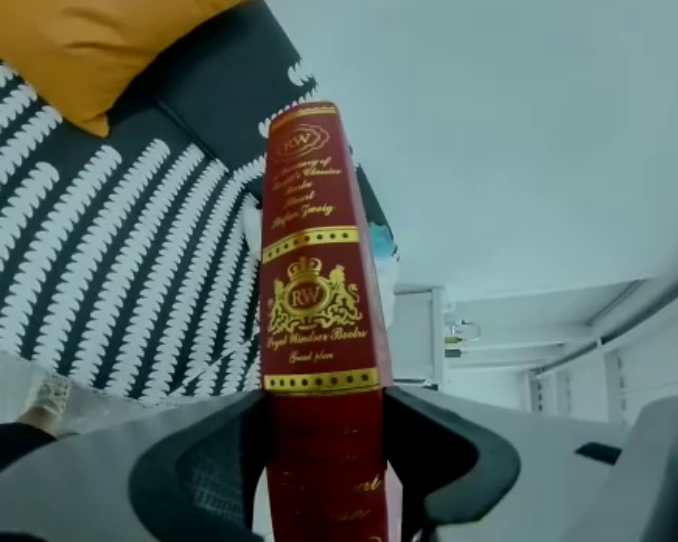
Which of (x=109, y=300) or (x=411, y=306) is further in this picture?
(x=411, y=306)

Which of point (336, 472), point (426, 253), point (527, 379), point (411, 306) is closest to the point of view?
point (336, 472)

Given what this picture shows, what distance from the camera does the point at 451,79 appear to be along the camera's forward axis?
1.242 feet

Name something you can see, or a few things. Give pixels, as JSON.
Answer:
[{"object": "striped cover", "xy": [25, 224]}]

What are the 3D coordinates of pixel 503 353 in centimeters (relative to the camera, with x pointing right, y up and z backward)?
(229.2, -112.1, -281.7)

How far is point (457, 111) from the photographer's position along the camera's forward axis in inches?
17.16

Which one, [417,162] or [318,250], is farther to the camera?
[417,162]

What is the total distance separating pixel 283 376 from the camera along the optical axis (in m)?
0.082

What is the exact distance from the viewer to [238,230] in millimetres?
539

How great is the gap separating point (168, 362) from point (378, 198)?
2.226 feet

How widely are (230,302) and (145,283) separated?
0.190 meters

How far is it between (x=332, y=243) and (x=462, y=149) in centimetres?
60.4

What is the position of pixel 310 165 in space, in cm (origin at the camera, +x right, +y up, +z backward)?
(-1.3, 4.9, -10.3)

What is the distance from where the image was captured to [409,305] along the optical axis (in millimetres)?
1221

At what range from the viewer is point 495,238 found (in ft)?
2.551

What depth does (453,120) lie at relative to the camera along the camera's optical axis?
0.458 meters

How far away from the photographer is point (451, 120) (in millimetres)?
458

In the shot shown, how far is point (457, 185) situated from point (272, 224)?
675 millimetres
